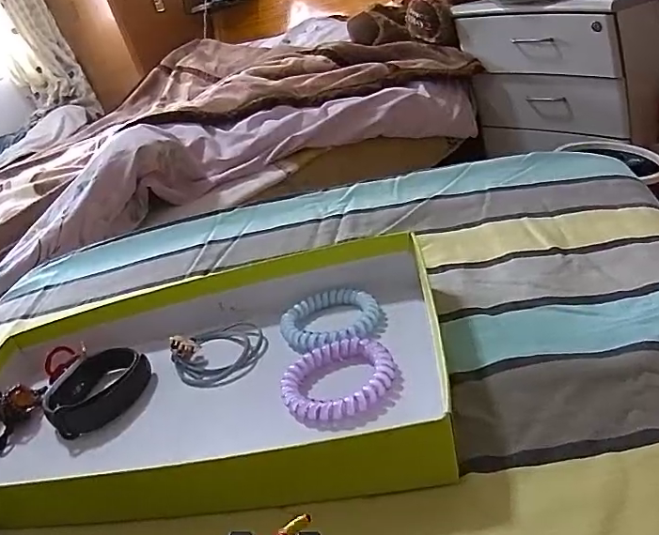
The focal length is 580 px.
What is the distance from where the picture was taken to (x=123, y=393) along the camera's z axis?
0.941ft

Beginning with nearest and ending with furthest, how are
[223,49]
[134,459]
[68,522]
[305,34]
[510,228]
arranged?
1. [68,522]
2. [134,459]
3. [510,228]
4. [305,34]
5. [223,49]

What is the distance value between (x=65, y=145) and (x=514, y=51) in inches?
65.29

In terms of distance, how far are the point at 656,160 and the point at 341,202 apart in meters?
0.883

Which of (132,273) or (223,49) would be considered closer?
(132,273)

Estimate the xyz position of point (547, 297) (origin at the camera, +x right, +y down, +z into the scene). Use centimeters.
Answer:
(11.2, 1.1, 28.5)

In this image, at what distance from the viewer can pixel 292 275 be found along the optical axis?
1.085 ft

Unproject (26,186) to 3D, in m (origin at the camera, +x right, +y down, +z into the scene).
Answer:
(-0.784, -0.252, 1.385)

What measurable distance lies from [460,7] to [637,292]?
120.4cm

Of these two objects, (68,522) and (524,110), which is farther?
(524,110)

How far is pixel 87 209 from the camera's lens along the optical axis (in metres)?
0.825

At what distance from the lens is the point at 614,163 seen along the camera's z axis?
16.50 inches

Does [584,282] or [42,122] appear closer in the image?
[584,282]

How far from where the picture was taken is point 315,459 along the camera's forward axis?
19.2 cm

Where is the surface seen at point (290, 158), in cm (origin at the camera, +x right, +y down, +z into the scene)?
(-7.1, -21.1, 109.5)

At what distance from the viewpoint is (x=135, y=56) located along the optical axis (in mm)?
2338

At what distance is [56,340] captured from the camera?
0.356 metres

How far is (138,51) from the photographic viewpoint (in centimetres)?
234.1

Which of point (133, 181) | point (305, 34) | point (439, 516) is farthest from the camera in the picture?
point (305, 34)

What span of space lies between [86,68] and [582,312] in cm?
295.9

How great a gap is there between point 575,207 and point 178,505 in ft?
1.006

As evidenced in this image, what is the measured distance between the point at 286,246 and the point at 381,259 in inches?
4.73

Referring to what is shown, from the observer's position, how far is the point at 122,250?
521 millimetres
